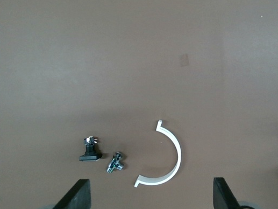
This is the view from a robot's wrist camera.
Along the tool axis, the strip located at (x=179, y=156) sits beyond the tool tip by 0.38 m.
To grasp the strip located at (x=179, y=156), the jaws have to slide right.
